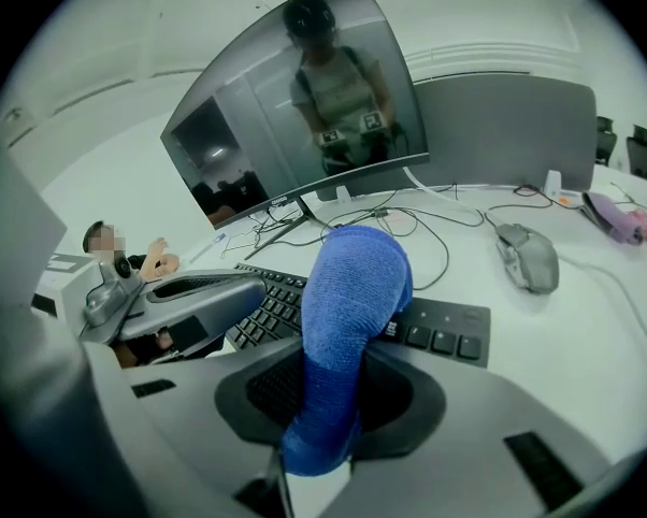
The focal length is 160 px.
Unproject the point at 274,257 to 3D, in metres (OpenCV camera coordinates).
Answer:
(-0.114, -0.004, 0.372)

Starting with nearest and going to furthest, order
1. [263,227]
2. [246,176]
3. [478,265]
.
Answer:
[478,265] → [246,176] → [263,227]

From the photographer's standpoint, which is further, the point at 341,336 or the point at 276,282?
the point at 276,282

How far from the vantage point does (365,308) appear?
0.07 meters

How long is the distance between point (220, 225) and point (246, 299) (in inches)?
18.55

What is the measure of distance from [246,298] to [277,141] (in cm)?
29.8

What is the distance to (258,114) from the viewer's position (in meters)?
0.24

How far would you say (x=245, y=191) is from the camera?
0.36 metres

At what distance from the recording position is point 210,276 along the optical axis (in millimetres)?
131

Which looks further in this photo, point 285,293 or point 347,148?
point 347,148

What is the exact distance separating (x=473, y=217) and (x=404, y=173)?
0.21 metres

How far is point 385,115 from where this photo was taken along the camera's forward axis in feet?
0.62

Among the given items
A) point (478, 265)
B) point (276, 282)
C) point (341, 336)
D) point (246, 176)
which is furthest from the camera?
point (246, 176)

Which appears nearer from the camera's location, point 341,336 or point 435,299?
point 341,336

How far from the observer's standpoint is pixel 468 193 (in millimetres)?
264

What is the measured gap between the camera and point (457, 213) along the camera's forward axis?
9.30 inches

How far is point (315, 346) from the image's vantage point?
0.07 meters

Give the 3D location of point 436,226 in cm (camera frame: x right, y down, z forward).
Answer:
(18.9, -5.5, 23.3)

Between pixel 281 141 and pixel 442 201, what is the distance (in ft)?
1.14

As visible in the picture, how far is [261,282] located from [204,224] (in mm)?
1892

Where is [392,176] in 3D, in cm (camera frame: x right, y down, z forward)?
(18.2, -21.8, 38.0)

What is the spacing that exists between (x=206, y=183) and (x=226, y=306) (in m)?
0.46

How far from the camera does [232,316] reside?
104mm
